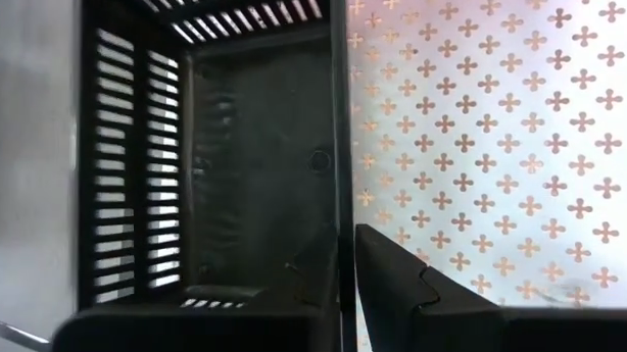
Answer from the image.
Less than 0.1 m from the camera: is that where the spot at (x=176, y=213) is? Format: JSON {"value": false}
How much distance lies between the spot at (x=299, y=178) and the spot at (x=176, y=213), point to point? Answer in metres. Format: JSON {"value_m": 0.067}
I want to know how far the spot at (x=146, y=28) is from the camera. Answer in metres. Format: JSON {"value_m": 0.155}
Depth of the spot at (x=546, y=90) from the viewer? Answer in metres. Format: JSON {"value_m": 0.125}
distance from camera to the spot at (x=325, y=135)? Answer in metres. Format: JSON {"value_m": 0.155}
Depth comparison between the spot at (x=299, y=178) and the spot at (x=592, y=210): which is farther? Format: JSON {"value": "spot at (x=299, y=178)"}
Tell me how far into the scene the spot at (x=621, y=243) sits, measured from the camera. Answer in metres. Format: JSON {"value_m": 0.115}
